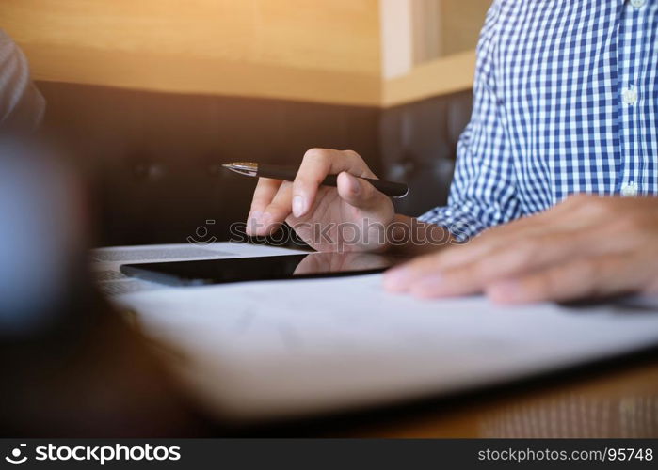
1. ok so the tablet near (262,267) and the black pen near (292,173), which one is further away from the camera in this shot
the black pen
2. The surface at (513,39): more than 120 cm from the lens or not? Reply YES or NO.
NO
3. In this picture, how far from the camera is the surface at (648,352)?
about 36.0 cm
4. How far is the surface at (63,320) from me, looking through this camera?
about 37.2 cm
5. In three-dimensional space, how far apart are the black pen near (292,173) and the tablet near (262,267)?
about 14.6 cm
